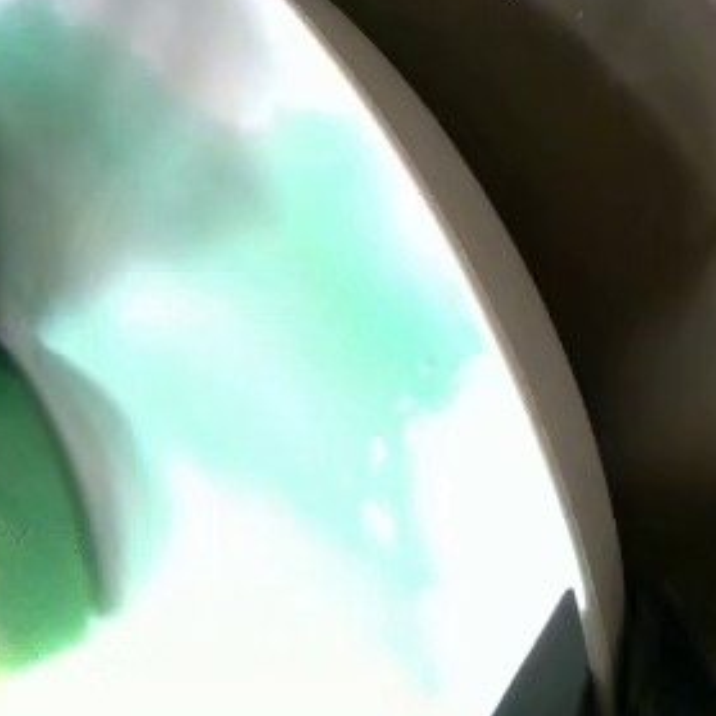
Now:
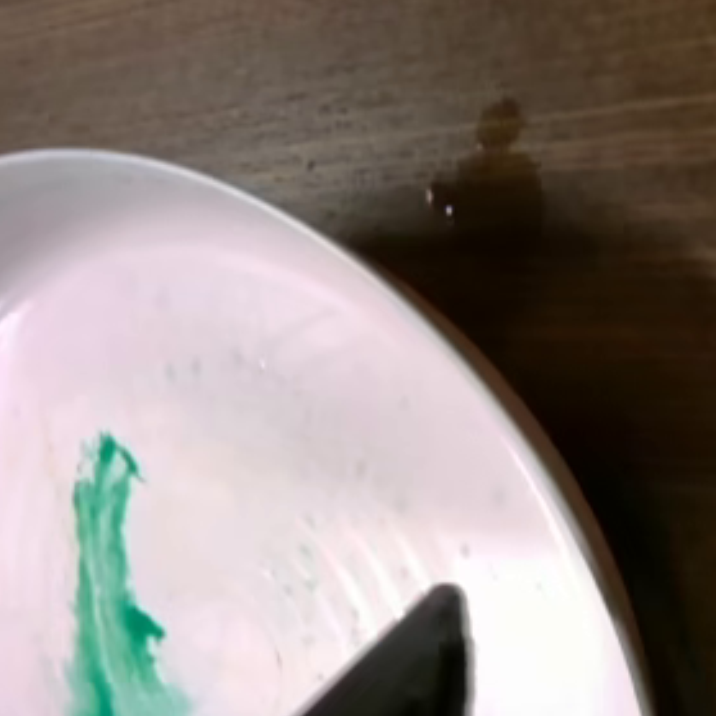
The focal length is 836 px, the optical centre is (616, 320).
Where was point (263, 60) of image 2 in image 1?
out of view
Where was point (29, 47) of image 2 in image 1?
out of view
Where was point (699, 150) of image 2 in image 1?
out of view
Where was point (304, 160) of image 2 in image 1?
out of view
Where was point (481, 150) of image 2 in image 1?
out of view
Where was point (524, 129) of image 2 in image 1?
out of view
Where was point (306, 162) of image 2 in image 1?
out of view
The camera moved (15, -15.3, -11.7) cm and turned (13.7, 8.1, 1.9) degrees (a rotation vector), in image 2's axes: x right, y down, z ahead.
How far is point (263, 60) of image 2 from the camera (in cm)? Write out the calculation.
Match in image 1: out of view, so can't triangulate
Depth by eye: about 17.0 cm
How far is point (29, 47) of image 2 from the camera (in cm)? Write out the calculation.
Match in image 1: out of view, so can't triangulate
Depth by eye: about 19.2 cm
